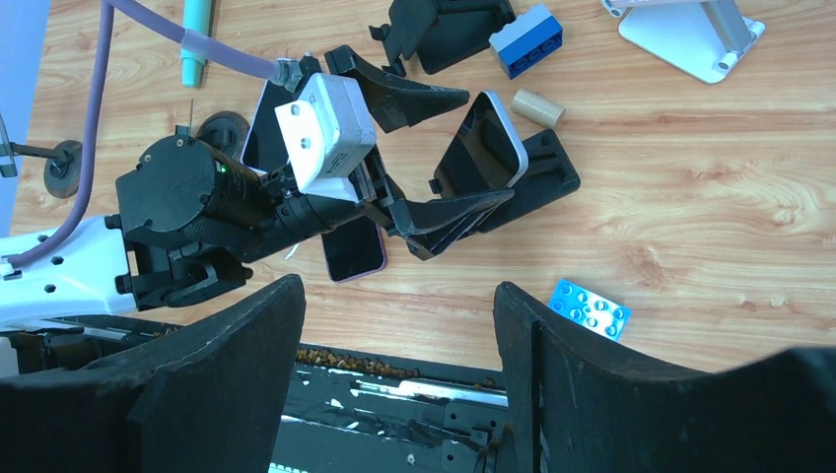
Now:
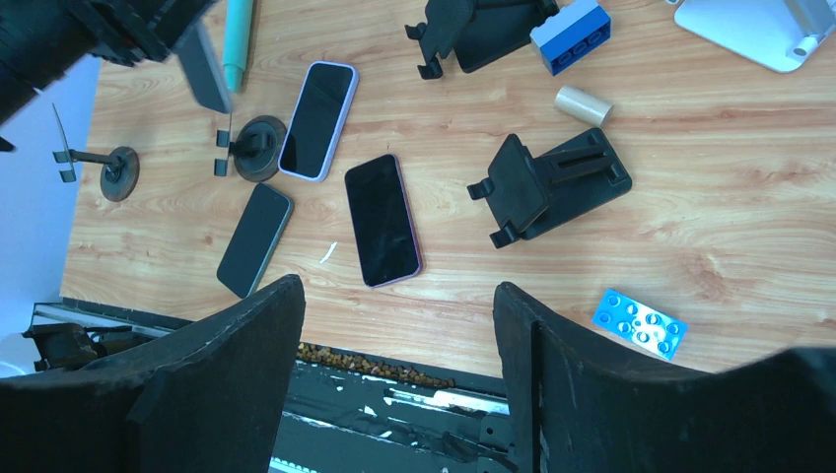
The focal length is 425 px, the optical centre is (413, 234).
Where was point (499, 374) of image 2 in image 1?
[464, 364]
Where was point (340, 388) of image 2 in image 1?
[306, 382]
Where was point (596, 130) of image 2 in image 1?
[550, 131]
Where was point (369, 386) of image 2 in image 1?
[335, 379]
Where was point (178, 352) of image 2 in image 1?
on the gripper
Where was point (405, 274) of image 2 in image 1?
[370, 269]
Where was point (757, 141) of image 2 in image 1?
[689, 144]
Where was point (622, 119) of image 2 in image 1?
[573, 122]
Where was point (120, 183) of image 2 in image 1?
[67, 179]
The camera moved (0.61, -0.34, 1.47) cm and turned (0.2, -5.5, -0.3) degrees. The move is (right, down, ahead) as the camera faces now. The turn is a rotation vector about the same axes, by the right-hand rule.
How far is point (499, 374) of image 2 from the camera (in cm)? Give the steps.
Match in image 1: (464, 364)
Lens distortion: small
Corrected for the turn = (464, 364) rotated by (-0.2, 5.5, 0.3) degrees = (505, 368)
Parallax in x = 505 - 499 = 6 px, too small to triangulate
Estimated depth ≈ 41.5 cm
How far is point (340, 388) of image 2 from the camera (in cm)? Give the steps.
Match in image 1: (306, 382)
Lens distortion: small
Corrected for the turn = (306, 382) rotated by (-0.2, 5.5, 0.3) degrees = (348, 380)
Parallax in x = 348 - 340 = 8 px, too small to triangulate
Estimated depth ≈ 48.4 cm
